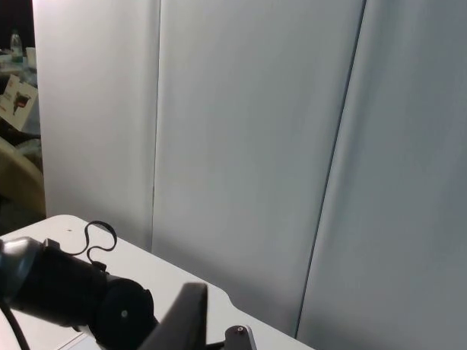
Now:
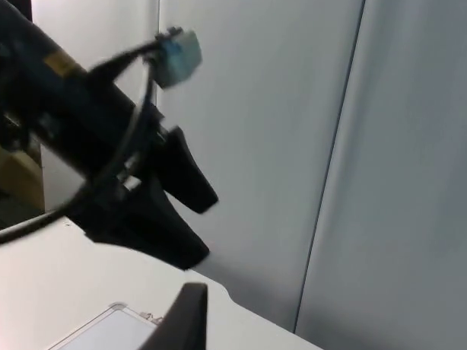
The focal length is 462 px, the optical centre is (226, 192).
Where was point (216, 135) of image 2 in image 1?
[216, 140]
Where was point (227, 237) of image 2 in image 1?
[227, 242]
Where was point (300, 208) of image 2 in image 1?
[301, 213]
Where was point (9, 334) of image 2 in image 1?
[10, 340]
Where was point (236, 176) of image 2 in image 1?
[236, 182]
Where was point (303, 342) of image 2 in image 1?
[304, 347]
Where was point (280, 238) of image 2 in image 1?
[281, 243]
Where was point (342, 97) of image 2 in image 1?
[342, 102]
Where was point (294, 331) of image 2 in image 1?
[296, 336]
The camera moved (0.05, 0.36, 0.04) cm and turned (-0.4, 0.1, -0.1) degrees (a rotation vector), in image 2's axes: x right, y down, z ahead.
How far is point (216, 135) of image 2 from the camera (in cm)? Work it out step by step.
Match in image 1: (216, 140)
Lens distortion: small
Without the rotation = (216, 140) rotated by (0.4, -0.1, 0.1) degrees = (215, 137)
Parallax in y = 137 − 135 = 2 px, too small to triangulate
Depth by eye ≈ 88.1 cm
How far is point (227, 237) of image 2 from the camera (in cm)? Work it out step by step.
Match in image 1: (227, 242)
Lens distortion: small
Without the rotation = (227, 242) rotated by (0.4, -0.1, 0.1) degrees = (226, 239)
Parallax in y = 239 − 237 = 2 px, too small to triangulate
Depth by eye ≈ 94.8 cm
